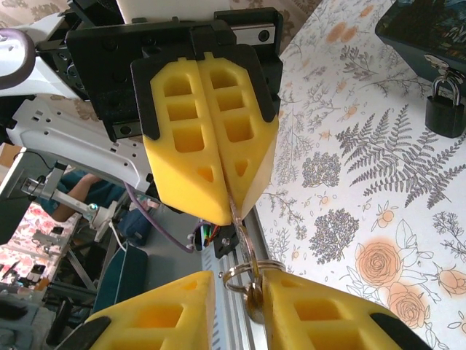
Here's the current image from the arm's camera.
If you slide a card upward over the picture from the bottom, which of the swirling painting seen at 426,29 or the tiny dark padlock seen at 445,115 disappears sooner?
A: the swirling painting
B: the tiny dark padlock
B
If the gripper slid straight sideways into the tiny dark padlock seen at 445,115, which side of the tiny dark padlock seen at 445,115, as the camera sees it, would not take the hit, left or right?
A: left
B: right
B
If the camera image were mistakenly flipped horizontally, would the swirling painting seen at 426,29 appear to the left or right of the gripper?
A: right
B: left
B
I want to add a text label beside the tiny dark padlock seen at 445,115 on its side away from the gripper. Should it go to the left or right of the tiny dark padlock seen at 445,115?
A: right
B: left
A
